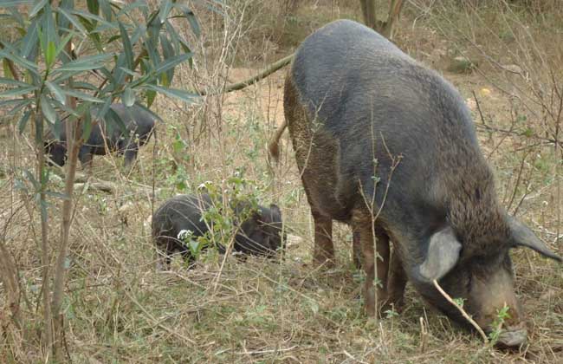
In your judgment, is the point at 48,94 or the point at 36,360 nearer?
the point at 48,94

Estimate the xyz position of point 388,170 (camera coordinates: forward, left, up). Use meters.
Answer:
(4.82, -0.58, 0.06)

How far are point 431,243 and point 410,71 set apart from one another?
3.87 feet

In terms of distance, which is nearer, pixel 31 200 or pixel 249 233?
pixel 31 200

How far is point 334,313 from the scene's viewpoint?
496 centimetres

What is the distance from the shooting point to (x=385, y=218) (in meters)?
4.89

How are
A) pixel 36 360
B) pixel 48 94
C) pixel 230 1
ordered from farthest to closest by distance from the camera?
pixel 230 1
pixel 36 360
pixel 48 94

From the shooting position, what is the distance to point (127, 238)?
5.53 metres

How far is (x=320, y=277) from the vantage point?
569cm

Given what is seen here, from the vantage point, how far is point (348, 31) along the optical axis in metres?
5.89

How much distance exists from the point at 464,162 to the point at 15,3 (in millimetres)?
2558

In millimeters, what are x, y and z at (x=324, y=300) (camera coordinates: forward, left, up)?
(5152, -248, -684)

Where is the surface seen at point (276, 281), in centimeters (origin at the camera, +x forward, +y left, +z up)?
(534, 3, -60)

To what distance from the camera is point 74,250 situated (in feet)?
17.3

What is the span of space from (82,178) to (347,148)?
457cm

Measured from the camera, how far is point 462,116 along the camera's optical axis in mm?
4914

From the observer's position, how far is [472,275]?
461 cm

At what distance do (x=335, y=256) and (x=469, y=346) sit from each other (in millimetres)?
1633

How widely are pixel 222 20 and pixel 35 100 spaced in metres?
8.35

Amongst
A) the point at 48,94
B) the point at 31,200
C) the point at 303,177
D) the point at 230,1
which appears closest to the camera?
the point at 48,94

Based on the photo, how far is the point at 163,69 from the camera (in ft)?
11.0

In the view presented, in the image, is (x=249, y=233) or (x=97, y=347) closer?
(x=97, y=347)

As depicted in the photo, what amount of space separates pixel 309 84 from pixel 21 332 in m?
2.53
